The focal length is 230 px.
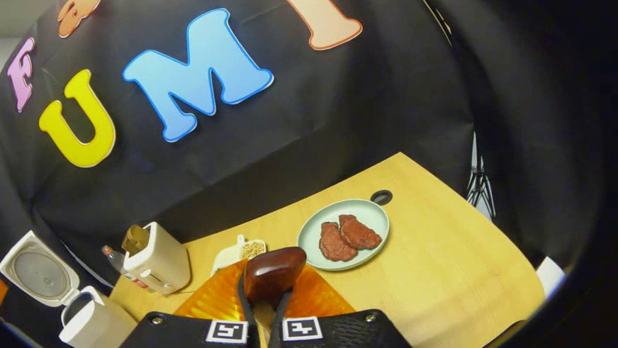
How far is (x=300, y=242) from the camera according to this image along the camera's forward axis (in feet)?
1.584

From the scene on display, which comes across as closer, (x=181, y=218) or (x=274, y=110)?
(x=274, y=110)

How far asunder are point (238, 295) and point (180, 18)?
0.675 m

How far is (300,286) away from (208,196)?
59.1cm

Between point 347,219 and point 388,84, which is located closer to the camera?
point 347,219

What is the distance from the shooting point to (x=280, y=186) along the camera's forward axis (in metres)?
0.643

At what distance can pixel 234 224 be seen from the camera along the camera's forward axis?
2.212 ft

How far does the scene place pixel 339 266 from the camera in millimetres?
384

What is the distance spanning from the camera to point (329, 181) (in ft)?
2.168

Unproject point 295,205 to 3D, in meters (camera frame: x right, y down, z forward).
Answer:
(-0.038, 0.103, 0.656)

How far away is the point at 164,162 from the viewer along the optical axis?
54.9cm

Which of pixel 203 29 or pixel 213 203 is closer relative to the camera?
pixel 203 29

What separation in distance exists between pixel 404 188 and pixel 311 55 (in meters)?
0.433

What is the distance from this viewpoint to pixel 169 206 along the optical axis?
0.606 meters

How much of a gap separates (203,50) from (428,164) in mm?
777

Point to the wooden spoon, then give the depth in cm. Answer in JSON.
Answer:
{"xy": [273, 272], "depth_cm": 8.9}

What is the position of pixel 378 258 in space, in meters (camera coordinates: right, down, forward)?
(0.137, 0.179, 0.391)

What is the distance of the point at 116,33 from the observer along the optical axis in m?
0.346
